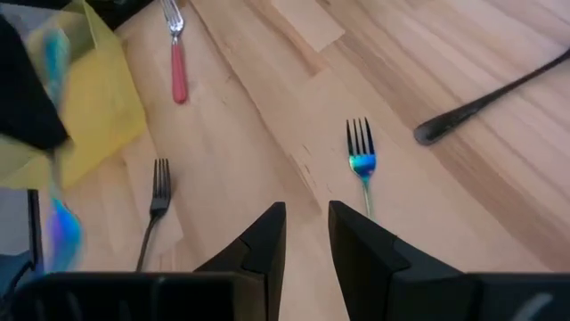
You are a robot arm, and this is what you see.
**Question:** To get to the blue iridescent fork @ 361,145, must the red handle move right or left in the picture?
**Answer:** right

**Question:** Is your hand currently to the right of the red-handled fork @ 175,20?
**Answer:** yes

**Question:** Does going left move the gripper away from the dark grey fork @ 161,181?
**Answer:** no

